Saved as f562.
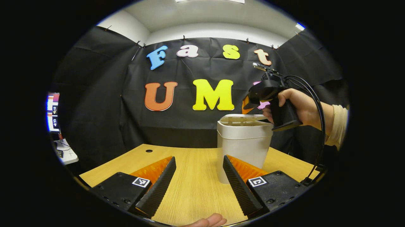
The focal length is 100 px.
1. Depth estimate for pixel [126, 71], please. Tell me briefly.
Somewhere near 0.687 meters.
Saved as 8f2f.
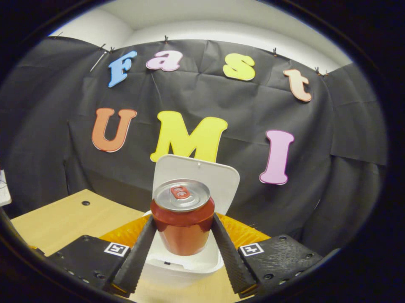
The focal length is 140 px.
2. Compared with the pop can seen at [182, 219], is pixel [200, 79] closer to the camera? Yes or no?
no
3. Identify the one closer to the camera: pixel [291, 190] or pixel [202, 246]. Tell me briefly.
That's pixel [202, 246].
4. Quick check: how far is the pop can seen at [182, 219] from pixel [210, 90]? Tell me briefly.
I get 0.685 meters.
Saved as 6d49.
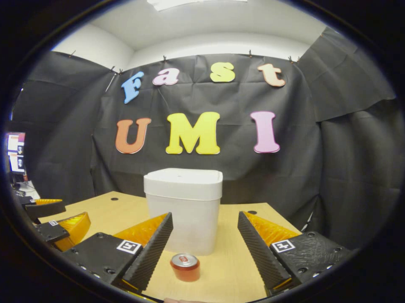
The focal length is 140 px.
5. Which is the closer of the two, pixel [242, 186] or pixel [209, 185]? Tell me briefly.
Looks like pixel [209, 185].
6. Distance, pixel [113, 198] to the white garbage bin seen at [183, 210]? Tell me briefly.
Close to 0.722 meters.
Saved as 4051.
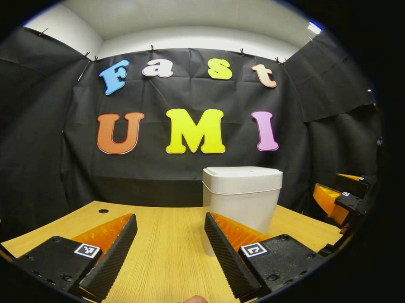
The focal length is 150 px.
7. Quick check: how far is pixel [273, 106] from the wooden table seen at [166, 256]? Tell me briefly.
~1.089 meters
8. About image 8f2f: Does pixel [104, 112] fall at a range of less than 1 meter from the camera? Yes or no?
yes
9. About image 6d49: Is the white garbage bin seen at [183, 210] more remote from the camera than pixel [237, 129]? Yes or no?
no
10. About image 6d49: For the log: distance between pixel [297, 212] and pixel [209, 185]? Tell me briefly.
My estimate is 0.841 meters.
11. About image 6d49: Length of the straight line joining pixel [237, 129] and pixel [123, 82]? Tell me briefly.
They're about 1.181 meters apart.
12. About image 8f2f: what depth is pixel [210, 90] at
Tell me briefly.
It's roughly 0.633 meters from the lens.
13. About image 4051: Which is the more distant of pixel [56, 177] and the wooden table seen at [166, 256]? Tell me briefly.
I'd go with pixel [56, 177].
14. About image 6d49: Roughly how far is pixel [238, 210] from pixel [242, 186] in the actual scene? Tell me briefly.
I'd say 0.165 meters.
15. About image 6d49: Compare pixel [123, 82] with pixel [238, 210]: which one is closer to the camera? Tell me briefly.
Closer: pixel [238, 210]
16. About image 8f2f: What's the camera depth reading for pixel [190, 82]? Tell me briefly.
Roughly 0.635 meters.
